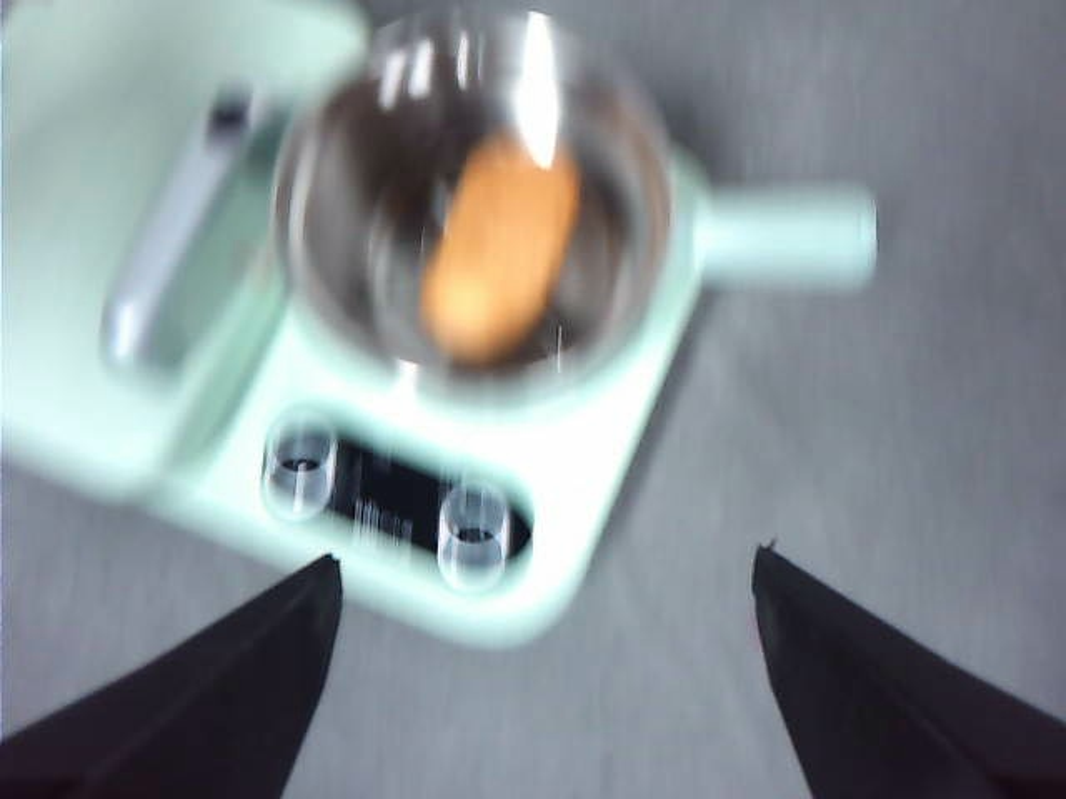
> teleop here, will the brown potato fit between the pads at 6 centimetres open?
yep
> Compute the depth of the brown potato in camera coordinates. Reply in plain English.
The camera is 29.2 centimetres from the brown potato.
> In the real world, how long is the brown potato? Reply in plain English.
That's around 8.6 centimetres.
